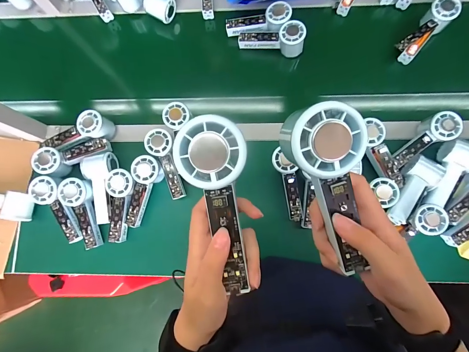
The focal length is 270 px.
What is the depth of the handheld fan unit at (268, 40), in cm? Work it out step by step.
Opposite edges: (238, 35), (303, 47)
Real size ≈ 15.2 cm
Size in pixels = sqrt((303 - 238)^2 + (47 - 35)^2) = 66 px
Depth = focal length * real size / size in pixels = 270 * 15.2 / 66 = 62.2 cm
